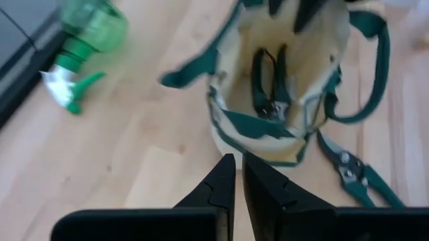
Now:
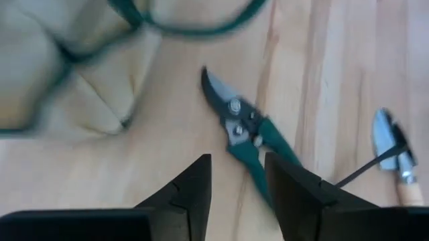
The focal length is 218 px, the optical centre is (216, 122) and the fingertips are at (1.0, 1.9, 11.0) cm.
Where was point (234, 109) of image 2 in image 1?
[345, 159]
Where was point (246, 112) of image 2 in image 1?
[353, 161]
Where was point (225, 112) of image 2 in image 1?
[338, 161]
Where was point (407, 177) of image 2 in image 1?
out of view
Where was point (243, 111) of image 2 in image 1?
[351, 161]
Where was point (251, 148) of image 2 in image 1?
[360, 186]
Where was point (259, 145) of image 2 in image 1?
[366, 185]
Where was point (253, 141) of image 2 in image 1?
[360, 181]
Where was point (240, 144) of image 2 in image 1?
[352, 183]
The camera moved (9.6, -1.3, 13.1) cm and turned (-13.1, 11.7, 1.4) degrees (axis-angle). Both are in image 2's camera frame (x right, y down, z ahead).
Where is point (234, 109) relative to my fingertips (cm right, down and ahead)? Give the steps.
Match in image 1: (345, 159)
Lens distortion: small
Corrected for the turn = (345, 159) rotated by (13.1, -11.7, -1.4) degrees = (290, 105)
Shift in x = 290 - 234 = 56 px
Pixels from centre = 290 - 216 = 74 px
Depth = (focal length * move right - pixels from centre * move ahead) / shift = (218 * 9.6 - 74 * 13.1) / 56 = (2092.8 - 969.4) / 56 = 1123.4 / 56 = 20.1 cm
Right of the camera = (x - centre x) * depth / focal length = (234 - 216) * 20.1 / 218 = 1.7 cm
Down from the camera = (y - centre y) * depth / focal length = (109 - 122) * 20.1 / 218 = -1.2 cm
Offset = (right, down, depth) - fingertips = (1.7, -1.2, 20.1) - (1.0, 1.9, 11.0) = (0.7, -3.1, 9.1) cm
Between the fingers? no
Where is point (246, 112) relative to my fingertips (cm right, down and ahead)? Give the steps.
Match in image 1: (353, 161)
Lens distortion: small
Corrected for the turn = (353, 161) rotated by (13.1, -11.7, -1.4) degrees = (296, 107)
Shift in x = 296 - 246 = 50 px
Pixels from centre = 296 - 216 = 80 px
Depth = (focal length * move right - pixels from centre * move ahead) / shift = (218 * 9.6 - 80 * 13.1) / 50 = (2092.8 - 1048) / 50 = 1044.8 / 50 = 20.9 cm
Right of the camera = (x - centre x) * depth / focal length = (246 - 216) * 20.9 / 218 = 2.9 cm
Down from the camera = (y - centre y) * depth / focal length = (112 - 122) * 20.9 / 218 = -1.0 cm
Offset = (right, down, depth) - fingertips = (2.9, -1.0, 20.9) - (1.0, 1.9, 11.0) = (1.9, -2.9, 9.9) cm
Between the fingers? no
